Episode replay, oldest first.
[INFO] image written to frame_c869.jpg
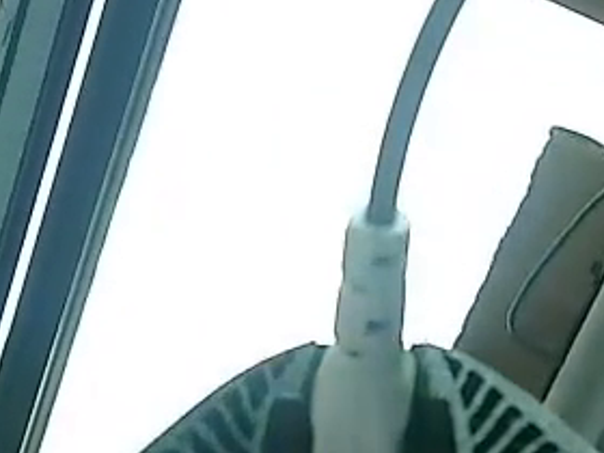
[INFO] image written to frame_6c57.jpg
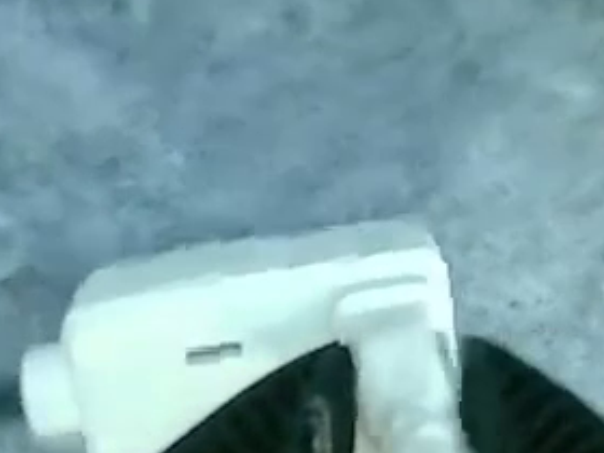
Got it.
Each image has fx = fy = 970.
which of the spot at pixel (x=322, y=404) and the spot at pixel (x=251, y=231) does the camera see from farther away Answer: The spot at pixel (x=251, y=231)
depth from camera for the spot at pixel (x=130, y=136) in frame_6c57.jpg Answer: Around 13.6 centimetres
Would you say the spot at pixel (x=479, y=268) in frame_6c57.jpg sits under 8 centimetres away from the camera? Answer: No
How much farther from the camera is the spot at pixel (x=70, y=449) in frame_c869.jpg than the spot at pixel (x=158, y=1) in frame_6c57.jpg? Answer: 63.2 centimetres
